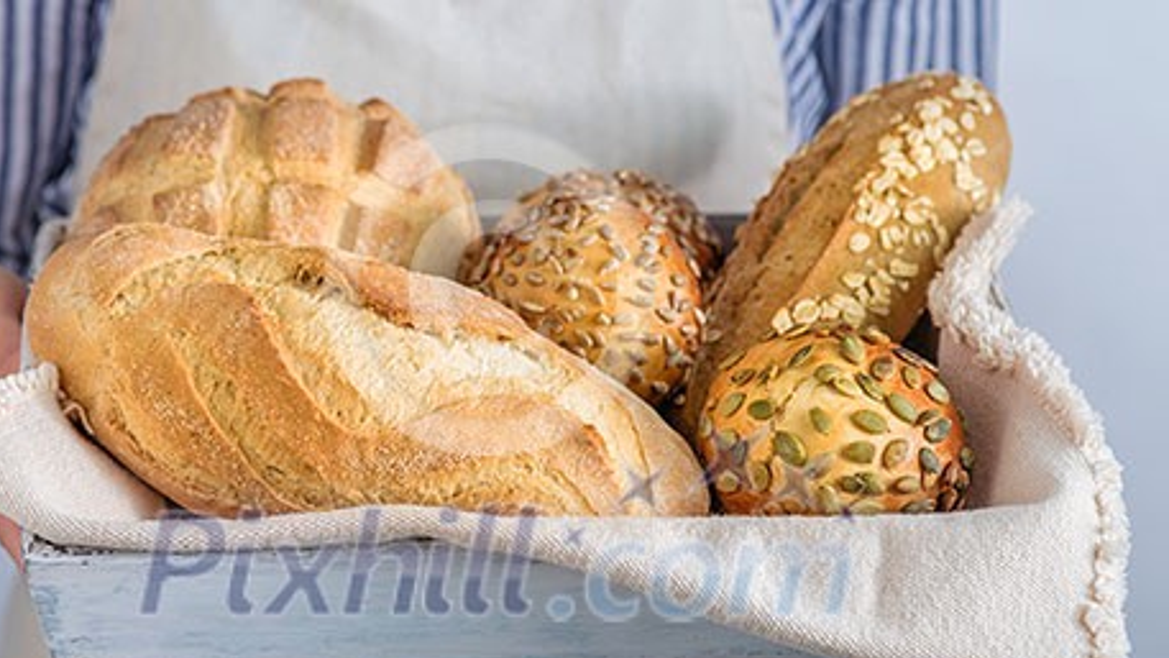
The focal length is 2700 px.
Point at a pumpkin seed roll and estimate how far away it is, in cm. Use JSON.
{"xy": [832, 428], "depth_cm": 102.7}
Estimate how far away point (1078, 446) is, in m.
1.014
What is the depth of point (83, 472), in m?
1.049
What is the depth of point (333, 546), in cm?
98.1
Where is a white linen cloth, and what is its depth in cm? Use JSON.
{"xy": [842, 610], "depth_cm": 98.5}
